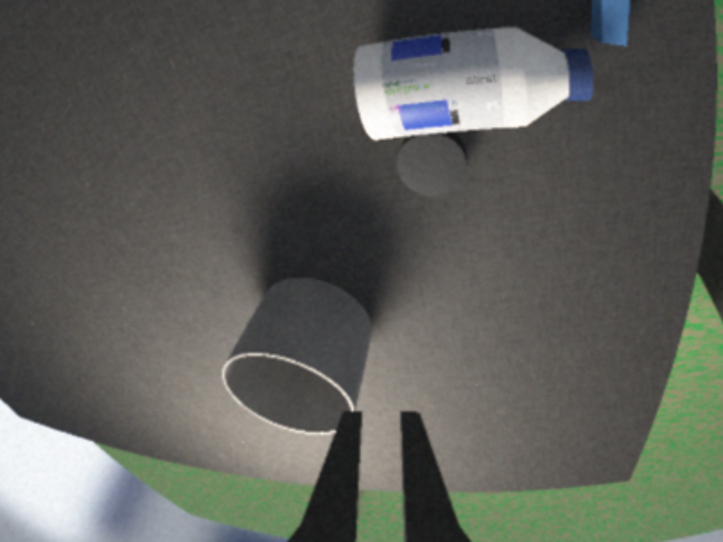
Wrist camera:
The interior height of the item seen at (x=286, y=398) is 3.5 inches.
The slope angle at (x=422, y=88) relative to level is 10 degrees.
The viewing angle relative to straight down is 42 degrees.
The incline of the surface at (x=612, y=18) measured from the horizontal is 1 degree.
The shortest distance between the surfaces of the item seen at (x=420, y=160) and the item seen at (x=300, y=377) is 5.0 inches.
